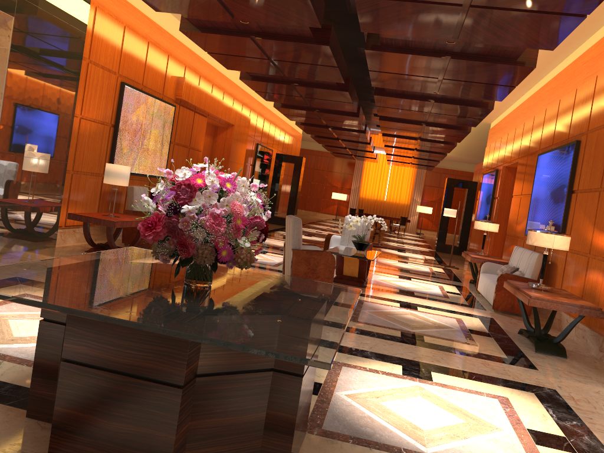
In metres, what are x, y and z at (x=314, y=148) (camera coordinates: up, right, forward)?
(3.24, 0.73, 29.92)

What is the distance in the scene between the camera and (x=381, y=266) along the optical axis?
1088 centimetres

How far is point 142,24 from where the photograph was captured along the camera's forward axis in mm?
8731

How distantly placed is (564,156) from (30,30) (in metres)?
7.33

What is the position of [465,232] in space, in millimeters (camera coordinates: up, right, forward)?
(-876, 5410, 17276)

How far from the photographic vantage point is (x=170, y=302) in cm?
222

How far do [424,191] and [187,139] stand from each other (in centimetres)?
1987

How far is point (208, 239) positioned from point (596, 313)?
14.7 ft

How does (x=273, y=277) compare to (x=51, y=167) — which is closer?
(x=273, y=277)

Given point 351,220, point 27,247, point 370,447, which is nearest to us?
point 370,447

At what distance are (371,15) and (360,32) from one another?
3553mm

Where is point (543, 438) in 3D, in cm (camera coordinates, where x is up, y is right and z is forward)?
(-146, 151, 328)

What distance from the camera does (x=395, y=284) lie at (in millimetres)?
8733

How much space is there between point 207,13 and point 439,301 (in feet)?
16.8

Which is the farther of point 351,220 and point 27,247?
point 351,220

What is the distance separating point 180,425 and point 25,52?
562cm

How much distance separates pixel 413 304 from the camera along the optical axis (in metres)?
7.17

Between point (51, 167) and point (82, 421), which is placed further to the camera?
point (51, 167)

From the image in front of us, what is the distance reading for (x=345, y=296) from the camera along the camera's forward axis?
9.72 feet

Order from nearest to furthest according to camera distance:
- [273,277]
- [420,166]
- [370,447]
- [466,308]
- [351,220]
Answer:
1. [370,447]
2. [273,277]
3. [466,308]
4. [351,220]
5. [420,166]

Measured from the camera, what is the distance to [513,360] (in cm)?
503

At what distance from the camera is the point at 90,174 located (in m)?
7.94

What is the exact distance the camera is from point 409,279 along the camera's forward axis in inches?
377
